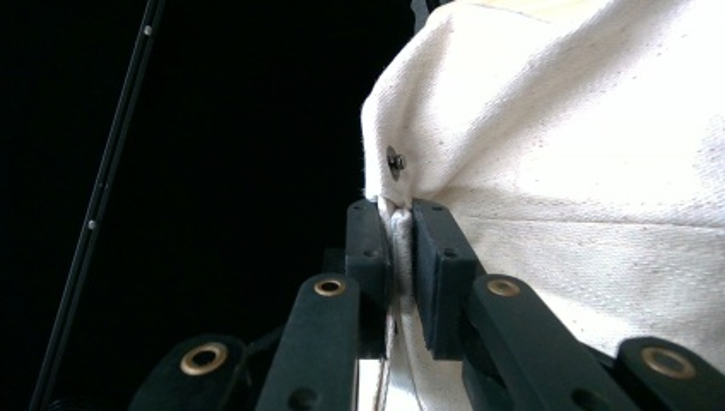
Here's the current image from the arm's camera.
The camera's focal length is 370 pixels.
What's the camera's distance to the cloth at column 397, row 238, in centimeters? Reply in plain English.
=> The depth is 10 cm.
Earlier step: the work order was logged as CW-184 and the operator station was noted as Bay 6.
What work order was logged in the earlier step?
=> The work order logged was CW-184.
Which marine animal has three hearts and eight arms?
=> An octopus.
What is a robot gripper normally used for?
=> It is used to grasp, hold and move objects.
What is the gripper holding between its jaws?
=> The edge of some pale fabric.
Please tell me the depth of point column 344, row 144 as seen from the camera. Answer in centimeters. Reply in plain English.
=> Around 126 cm.
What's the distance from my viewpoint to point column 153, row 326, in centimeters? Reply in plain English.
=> The depth is 105 cm.
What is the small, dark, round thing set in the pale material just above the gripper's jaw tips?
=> It is a small metal fastener, like a snap or a rivet.
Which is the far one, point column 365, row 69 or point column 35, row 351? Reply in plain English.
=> The farther one is point column 365, row 69.
